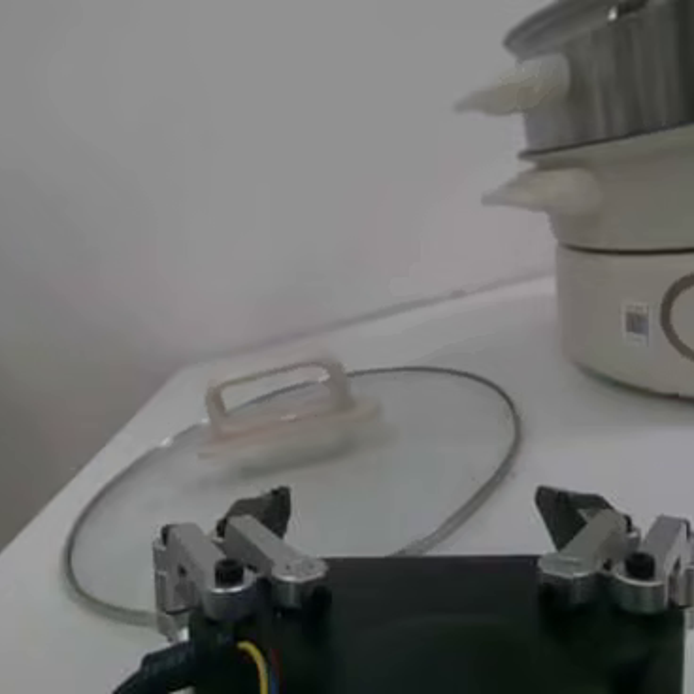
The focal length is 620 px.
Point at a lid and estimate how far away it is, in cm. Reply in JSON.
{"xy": [391, 462], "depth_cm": 37.4}
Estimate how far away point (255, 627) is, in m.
0.156
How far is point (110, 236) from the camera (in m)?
0.715
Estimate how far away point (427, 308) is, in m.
0.712
